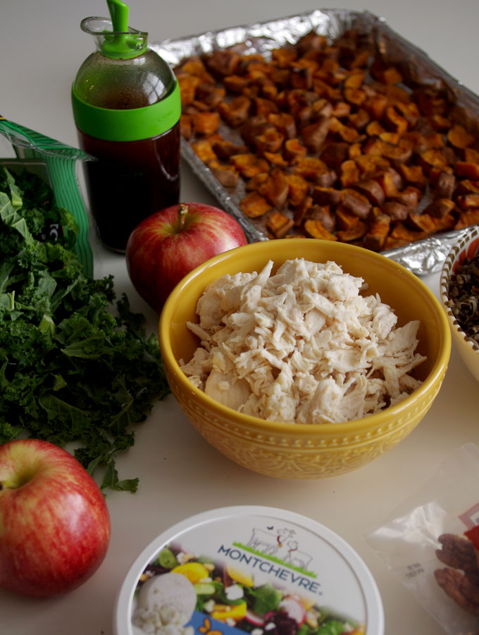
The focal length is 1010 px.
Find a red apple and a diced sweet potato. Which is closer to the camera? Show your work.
Red apple: pixel (177, 246), depth: about 63.5 cm
Diced sweet potato: pixel (249, 164), depth: about 78.8 cm
Compare the depths: 63.5 < 78.8
Closer to the camera: red apple
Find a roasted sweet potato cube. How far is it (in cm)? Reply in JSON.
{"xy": [275, 188], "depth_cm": 75.0}
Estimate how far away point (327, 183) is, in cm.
76.0
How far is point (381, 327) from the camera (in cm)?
56.8
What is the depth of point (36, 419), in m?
0.59
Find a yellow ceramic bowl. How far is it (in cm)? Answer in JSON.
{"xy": [315, 437], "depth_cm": 50.7}
